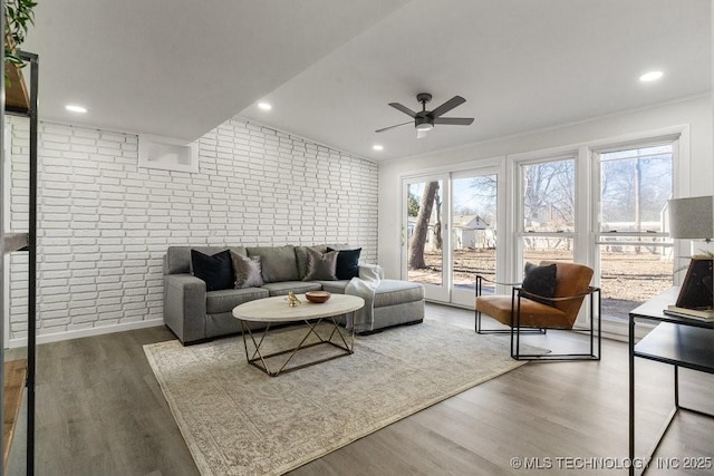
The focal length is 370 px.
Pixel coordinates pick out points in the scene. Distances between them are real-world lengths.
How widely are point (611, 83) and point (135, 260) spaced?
16.4 feet

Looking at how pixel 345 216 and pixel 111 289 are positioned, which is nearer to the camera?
pixel 111 289

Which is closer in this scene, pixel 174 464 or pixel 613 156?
pixel 174 464

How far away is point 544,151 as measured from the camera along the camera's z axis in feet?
14.2

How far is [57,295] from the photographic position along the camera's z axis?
3.65 metres

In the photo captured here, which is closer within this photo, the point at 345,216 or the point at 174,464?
the point at 174,464

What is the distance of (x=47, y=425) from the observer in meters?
2.06

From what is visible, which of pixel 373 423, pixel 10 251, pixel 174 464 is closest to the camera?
pixel 10 251

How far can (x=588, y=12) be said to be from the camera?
2.29 metres

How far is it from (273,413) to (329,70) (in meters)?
2.76

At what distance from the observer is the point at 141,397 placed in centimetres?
241

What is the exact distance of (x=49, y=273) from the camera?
360 centimetres

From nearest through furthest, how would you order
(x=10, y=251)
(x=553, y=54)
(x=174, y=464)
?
1. (x=10, y=251)
2. (x=174, y=464)
3. (x=553, y=54)

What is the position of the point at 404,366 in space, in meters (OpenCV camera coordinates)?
(0.38, 1.03, 2.94)

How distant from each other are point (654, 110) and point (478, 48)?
7.07 ft

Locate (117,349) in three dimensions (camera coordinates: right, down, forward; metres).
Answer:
(-2.19, 1.02, 3.35)

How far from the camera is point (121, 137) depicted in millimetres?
3959

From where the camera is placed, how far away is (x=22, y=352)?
331 centimetres

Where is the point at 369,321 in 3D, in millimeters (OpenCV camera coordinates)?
(131, 857, 3750)

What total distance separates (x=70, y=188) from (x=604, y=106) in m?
5.41

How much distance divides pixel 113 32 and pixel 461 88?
2.73 meters

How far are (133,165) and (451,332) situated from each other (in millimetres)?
3903

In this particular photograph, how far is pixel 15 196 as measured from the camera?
3.41 m
